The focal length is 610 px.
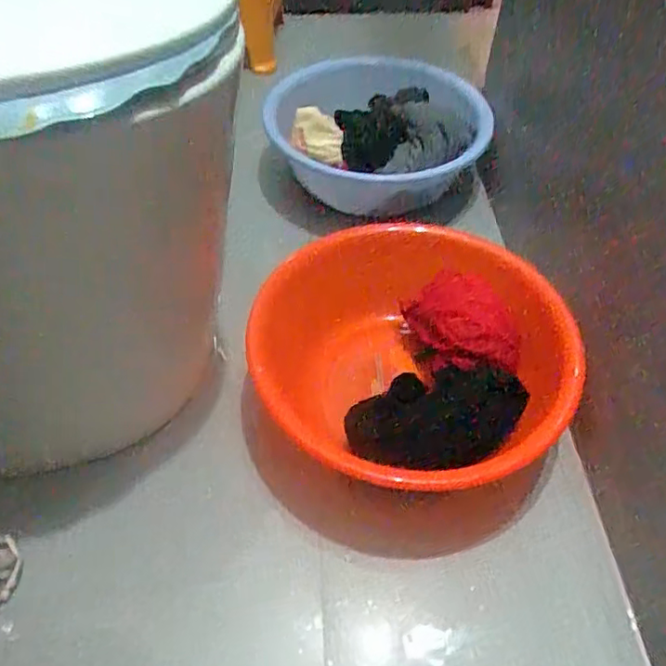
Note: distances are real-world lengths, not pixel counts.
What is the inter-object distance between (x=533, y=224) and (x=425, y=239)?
1.130ft

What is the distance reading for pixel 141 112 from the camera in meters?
0.401

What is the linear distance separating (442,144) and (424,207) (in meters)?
0.097

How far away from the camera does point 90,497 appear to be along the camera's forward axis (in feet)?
2.098

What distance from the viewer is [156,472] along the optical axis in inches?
25.85

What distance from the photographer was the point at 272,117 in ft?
3.431

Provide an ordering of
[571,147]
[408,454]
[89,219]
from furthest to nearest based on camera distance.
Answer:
[571,147] → [408,454] → [89,219]

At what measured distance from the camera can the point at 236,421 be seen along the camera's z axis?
67.1cm

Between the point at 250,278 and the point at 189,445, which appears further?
the point at 250,278

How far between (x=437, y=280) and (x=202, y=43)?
398 millimetres

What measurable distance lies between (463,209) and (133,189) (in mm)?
584

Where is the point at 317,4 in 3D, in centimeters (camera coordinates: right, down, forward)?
(-2.8, -57.8, 106.7)

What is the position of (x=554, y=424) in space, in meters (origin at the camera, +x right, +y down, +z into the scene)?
(0.206, 0.086, 0.562)

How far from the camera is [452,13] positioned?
1.439 m

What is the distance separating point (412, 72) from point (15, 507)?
881 millimetres

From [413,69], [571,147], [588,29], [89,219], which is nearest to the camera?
[89,219]

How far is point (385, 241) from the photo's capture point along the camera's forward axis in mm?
745

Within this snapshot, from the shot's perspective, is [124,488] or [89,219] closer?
[89,219]

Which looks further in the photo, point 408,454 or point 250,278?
point 250,278

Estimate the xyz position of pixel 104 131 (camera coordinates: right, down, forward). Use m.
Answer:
(-0.163, -0.143, 0.432)

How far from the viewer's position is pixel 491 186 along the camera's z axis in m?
0.935

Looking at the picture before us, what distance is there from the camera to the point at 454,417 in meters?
0.637

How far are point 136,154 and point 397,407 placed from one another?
35.4cm
